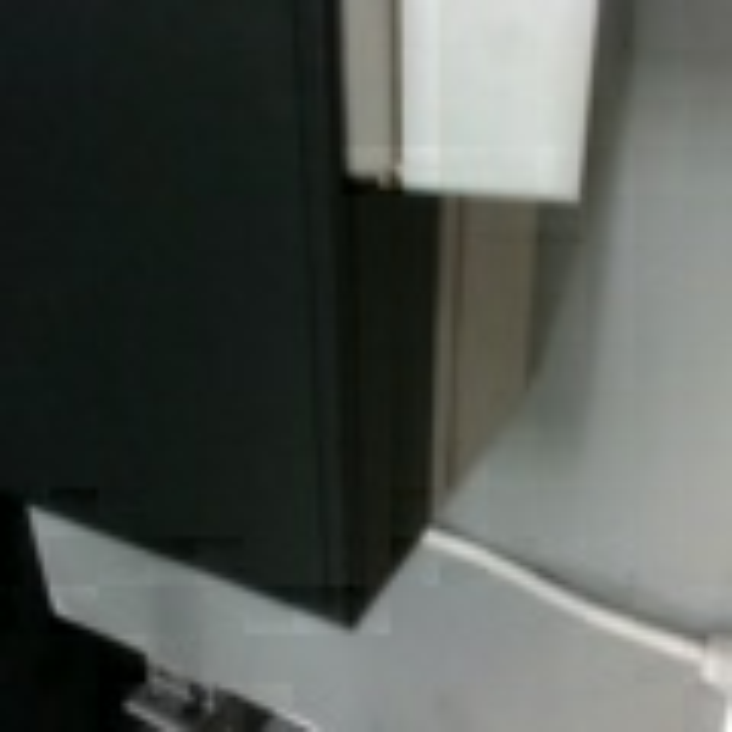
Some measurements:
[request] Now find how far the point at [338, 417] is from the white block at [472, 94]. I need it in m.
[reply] ~0.070 m
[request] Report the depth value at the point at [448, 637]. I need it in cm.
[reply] ~37.5 cm
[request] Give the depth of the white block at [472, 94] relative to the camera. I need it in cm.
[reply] ~14.9 cm
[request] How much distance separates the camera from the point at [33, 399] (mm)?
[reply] ~230 mm
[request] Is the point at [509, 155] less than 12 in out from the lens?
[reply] Yes
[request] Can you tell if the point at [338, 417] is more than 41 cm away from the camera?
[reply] No
